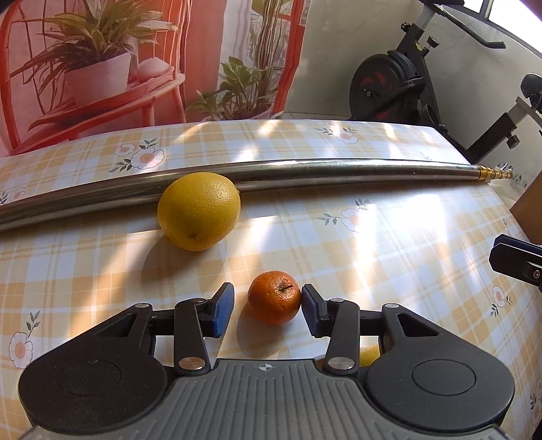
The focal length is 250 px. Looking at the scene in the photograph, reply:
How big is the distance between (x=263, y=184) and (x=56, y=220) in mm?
204

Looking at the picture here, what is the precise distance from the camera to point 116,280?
16.2 centimetres

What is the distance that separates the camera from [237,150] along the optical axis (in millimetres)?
277

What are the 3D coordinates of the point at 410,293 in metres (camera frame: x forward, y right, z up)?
(0.193, 0.127, -0.057)

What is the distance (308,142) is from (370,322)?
0.871 feet

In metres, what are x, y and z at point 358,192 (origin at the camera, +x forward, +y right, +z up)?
(0.263, 0.101, 0.041)

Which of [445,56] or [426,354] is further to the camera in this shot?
[445,56]

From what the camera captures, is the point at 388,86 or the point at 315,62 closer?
the point at 388,86

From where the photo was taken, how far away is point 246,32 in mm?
535

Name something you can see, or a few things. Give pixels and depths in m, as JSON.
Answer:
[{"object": "metal pole", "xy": [321, 169], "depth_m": 0.237}, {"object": "large yellow citrus fruit", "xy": [198, 210], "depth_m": 0.158}, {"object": "exercise bike", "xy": [407, 88], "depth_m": 0.824}, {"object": "small orange mandarin", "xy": [273, 296], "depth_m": 0.148}]

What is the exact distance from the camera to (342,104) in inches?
53.02

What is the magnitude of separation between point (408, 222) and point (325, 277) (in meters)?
0.129

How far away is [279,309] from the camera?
146 millimetres

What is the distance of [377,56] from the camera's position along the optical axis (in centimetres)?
93.6

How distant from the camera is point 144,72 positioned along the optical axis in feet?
1.344

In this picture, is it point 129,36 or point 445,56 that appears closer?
point 129,36

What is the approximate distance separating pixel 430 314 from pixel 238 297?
6.59 inches

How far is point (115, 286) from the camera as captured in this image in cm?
15.9
